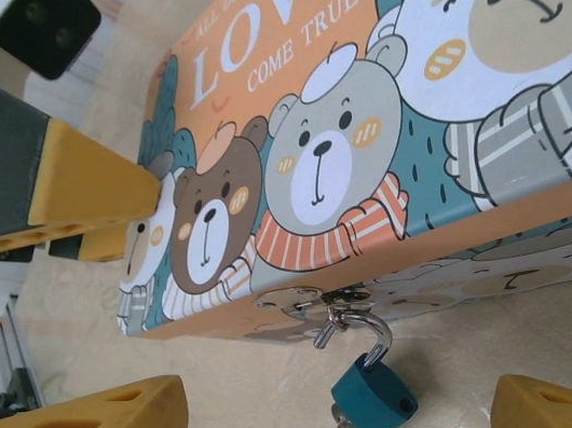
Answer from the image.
Checking: how far is the padlock near (x=373, y=394) from my camera right now?
130 mm
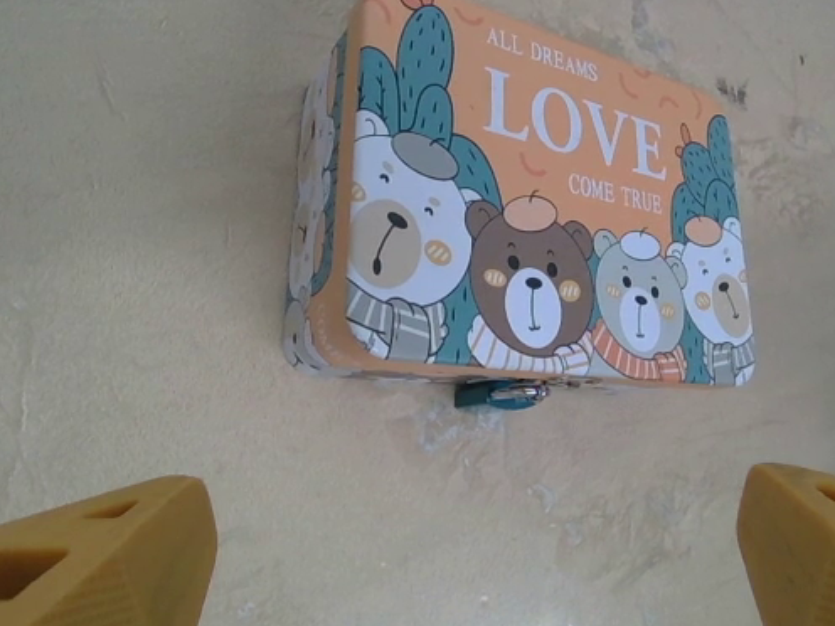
Checking: how far is the padlock near (x=500, y=394) from my camera right now?
251 mm
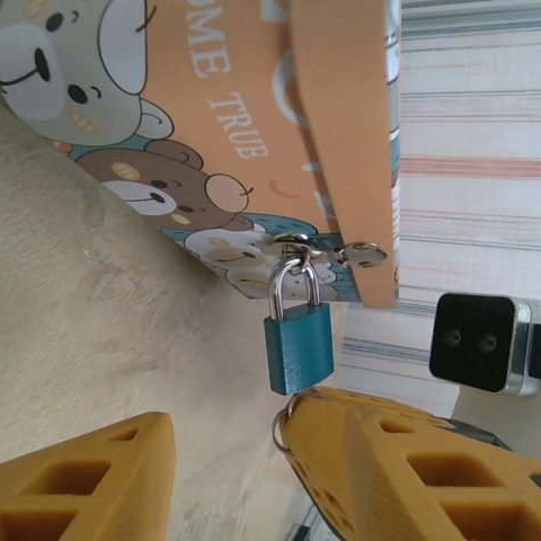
Checking: how far is the small teal padlock near (x=299, y=349) from my camera right now?
140 mm
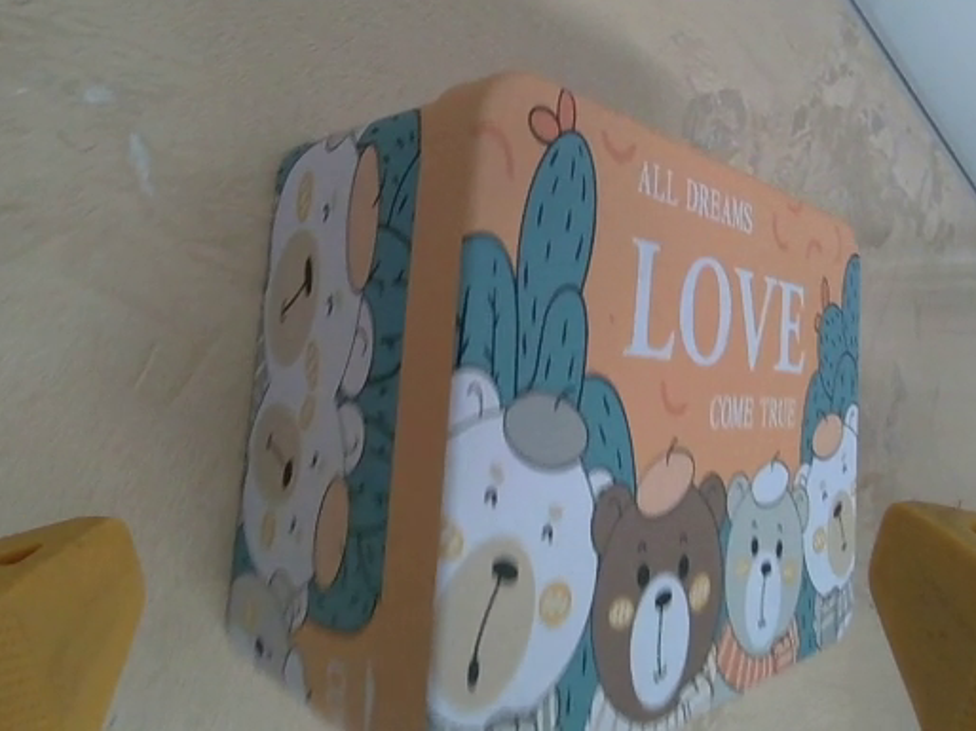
Checking: how far is the box near (x=631, y=447) from my camera right now?
152 mm
